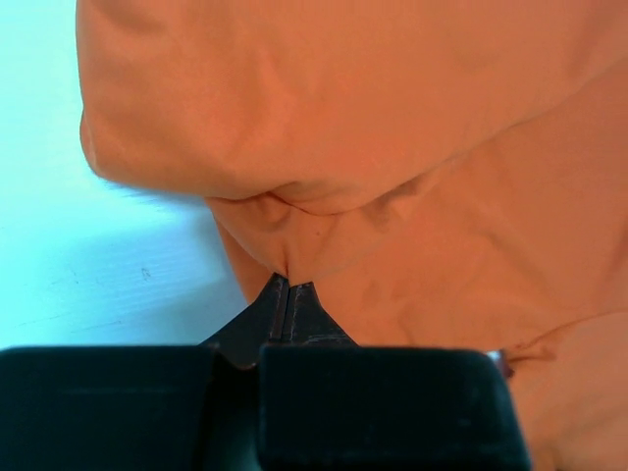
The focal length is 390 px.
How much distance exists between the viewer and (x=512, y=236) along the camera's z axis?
22.6cm

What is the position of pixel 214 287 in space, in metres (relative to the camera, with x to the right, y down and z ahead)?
(-0.046, 0.024, 0.192)

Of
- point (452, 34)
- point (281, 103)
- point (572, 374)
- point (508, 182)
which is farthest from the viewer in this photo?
point (572, 374)

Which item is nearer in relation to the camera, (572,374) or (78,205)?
(78,205)

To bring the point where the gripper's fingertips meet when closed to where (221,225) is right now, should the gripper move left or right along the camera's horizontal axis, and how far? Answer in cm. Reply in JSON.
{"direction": "left", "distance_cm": 3.4}

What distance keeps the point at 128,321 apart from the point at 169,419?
171mm

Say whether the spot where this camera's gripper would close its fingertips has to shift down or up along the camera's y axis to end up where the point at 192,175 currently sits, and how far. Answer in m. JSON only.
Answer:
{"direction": "up", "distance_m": 0.042}

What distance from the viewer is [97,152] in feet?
0.498

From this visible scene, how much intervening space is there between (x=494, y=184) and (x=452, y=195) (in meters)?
0.030

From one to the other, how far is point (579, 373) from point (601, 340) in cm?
2.7

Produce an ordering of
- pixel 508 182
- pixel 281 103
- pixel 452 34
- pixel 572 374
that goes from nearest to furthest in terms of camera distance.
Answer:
pixel 281 103 < pixel 452 34 < pixel 508 182 < pixel 572 374

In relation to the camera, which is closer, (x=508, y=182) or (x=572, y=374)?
(x=508, y=182)

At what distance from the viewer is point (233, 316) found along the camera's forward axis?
196 millimetres

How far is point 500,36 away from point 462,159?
2.45 inches

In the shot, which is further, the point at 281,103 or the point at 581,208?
the point at 581,208

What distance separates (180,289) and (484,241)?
170mm

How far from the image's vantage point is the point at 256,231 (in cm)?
16.5

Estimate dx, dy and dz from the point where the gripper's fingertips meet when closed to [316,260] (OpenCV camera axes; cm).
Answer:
(1.0, -0.8, 1.7)

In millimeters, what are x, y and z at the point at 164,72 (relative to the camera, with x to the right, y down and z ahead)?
(-55, -65, 149)

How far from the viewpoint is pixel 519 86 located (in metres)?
0.196

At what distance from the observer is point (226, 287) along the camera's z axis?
194mm

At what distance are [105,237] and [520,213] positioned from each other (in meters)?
0.228

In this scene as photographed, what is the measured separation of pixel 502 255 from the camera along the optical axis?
0.747 ft

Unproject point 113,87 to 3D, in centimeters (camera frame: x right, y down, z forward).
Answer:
(-7.5, -5.9, 14.8)

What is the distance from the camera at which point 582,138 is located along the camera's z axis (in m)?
0.236

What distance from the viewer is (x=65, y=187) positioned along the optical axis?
17.0 centimetres

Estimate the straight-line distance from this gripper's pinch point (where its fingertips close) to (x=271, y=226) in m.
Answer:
0.032
